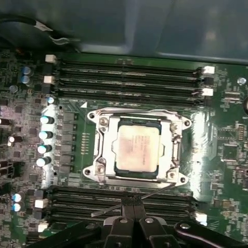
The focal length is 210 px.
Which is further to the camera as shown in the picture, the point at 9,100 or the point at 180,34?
the point at 9,100

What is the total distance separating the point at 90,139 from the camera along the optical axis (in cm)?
20.2

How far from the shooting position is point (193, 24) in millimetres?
144

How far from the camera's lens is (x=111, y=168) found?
0.195 metres

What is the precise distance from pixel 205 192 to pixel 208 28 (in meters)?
0.148

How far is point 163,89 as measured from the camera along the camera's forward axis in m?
0.202

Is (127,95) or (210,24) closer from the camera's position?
(210,24)

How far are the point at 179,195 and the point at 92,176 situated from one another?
88 mm

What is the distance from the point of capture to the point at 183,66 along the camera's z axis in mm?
205

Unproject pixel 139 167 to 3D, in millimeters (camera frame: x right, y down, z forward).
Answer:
(15, 41, 194)

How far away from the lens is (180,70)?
0.662 ft

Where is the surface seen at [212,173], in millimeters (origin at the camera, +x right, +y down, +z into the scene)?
(88, 49, 203)

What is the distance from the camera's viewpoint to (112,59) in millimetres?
205

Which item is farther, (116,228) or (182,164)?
(182,164)

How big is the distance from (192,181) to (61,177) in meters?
0.129

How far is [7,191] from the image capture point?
0.198 metres

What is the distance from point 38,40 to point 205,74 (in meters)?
0.157
